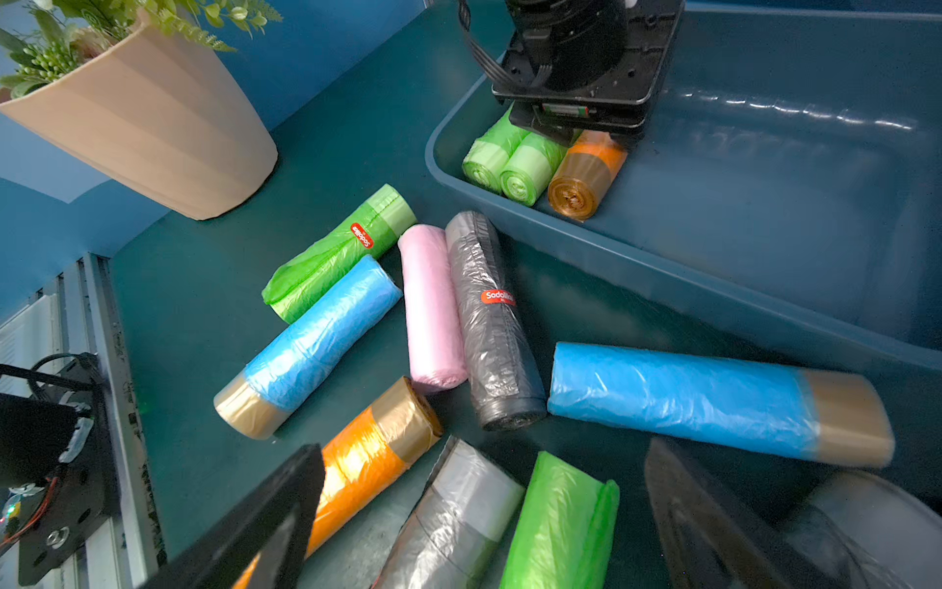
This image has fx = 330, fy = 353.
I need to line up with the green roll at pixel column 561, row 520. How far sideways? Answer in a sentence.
The off-center distance of the green roll at pixel column 561, row 520 from the gripper centerline is 1.6 inches to the right.
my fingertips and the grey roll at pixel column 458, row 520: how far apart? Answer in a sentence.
Measured at the fingertips, my distance to the grey roll at pixel column 458, row 520 is 4.0 inches.
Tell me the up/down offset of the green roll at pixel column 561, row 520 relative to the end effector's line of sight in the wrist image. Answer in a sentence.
In tool coordinates, the vertical delta from the gripper's pointing axis to the green roll at pixel column 561, row 520 is 3.3 inches down.
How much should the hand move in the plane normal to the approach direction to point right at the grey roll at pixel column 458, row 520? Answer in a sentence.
To center the grey roll at pixel column 458, row 520 on the tool axis, the gripper moves 0.4 inches to the left and 3.7 inches down.
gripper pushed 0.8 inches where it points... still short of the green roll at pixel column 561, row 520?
yep
